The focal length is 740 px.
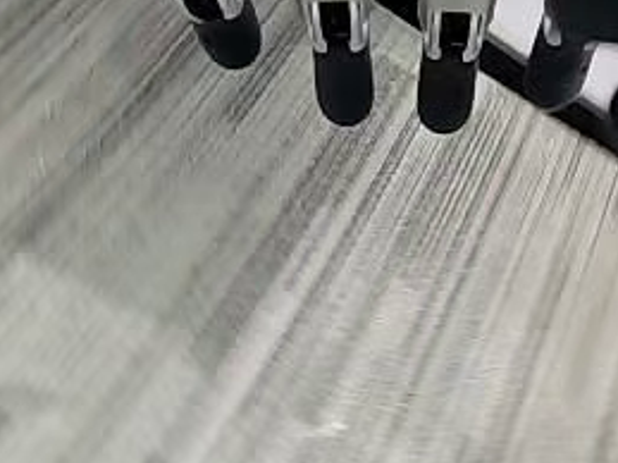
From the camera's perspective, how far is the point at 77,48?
75.3 cm

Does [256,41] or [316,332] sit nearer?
[256,41]

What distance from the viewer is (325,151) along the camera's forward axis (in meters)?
0.770

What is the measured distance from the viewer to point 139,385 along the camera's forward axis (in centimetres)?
64.1

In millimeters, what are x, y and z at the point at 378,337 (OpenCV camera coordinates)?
(66, 101, 701)

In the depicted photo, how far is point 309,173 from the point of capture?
755mm

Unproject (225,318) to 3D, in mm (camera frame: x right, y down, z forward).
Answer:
(-72, 78, 678)

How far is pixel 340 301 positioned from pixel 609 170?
1.235ft

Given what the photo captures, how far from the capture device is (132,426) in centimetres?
62.7

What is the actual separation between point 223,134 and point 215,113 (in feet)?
0.079

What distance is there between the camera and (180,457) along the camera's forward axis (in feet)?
2.047

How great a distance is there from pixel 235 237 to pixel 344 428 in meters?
0.203

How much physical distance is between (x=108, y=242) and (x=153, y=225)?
41 mm

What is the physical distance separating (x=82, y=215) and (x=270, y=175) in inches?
6.77

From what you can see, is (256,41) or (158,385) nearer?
(256,41)

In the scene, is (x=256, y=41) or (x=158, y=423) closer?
(x=256, y=41)

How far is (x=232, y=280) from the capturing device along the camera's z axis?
0.694 meters

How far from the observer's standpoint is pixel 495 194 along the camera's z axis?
31.28 inches

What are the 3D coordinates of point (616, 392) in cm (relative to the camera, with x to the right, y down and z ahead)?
(31.9, 16.8, 73.3)

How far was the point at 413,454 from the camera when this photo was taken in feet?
2.177

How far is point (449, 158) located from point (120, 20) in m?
0.356
